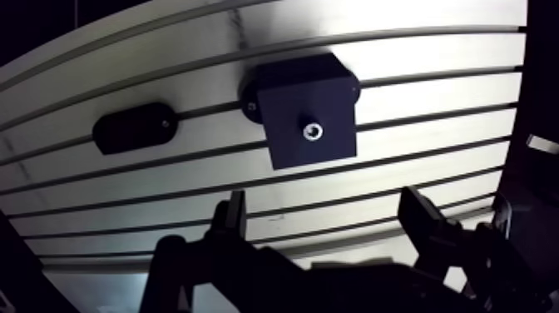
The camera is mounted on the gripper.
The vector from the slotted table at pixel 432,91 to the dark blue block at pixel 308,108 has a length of 16.5 cm.
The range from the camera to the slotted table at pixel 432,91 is 30.9 cm.
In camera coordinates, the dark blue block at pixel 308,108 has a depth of 24.5 cm.
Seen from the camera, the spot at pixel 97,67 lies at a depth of 28.7 cm.
